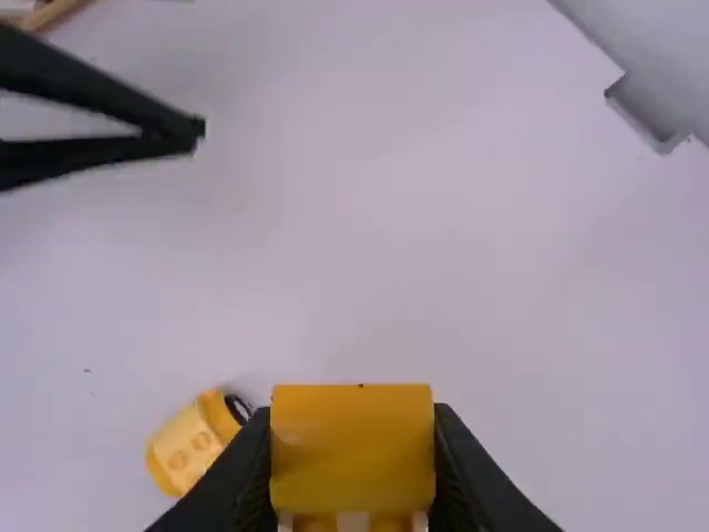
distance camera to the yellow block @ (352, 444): 82 mm
